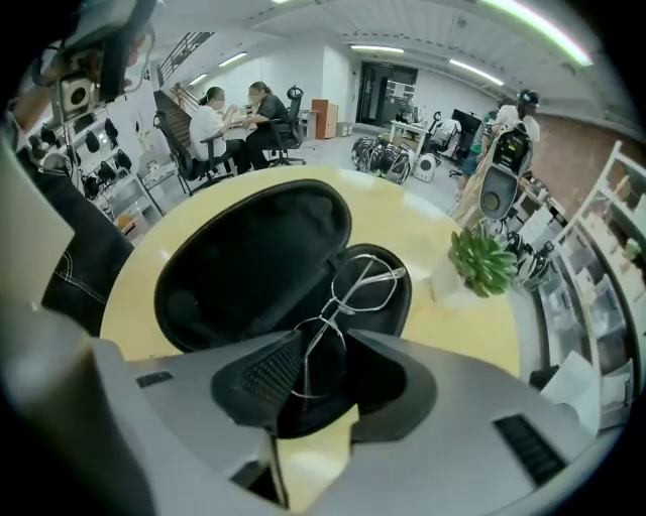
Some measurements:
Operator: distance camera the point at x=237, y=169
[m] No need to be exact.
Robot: 1.77 metres
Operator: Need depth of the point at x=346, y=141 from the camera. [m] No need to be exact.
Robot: 3.19 metres
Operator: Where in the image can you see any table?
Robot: x=403, y=206
